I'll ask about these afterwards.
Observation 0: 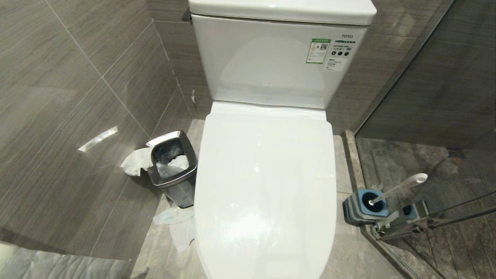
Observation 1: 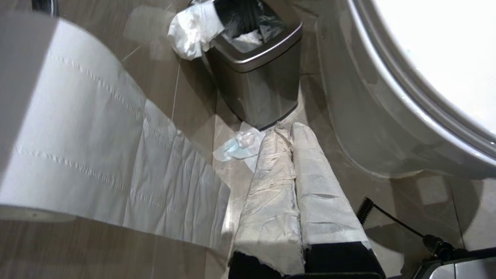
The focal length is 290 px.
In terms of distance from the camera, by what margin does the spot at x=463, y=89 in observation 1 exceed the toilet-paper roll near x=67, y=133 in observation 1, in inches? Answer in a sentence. The distance from the camera to the spot at x=463, y=89 in observation 1 exceeds that to the toilet-paper roll near x=67, y=133 in observation 1 by 6 inches.
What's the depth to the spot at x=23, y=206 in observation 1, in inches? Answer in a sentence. Seen from the camera, the spot at x=23, y=206 in observation 1 lies at a depth of 5 inches.
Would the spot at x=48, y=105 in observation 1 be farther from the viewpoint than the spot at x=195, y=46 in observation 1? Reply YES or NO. NO
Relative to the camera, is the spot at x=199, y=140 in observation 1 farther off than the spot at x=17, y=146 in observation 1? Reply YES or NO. YES
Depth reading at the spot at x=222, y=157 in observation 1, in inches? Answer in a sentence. The estimated depth of the spot at x=222, y=157 in observation 1 from the camera is 32 inches.
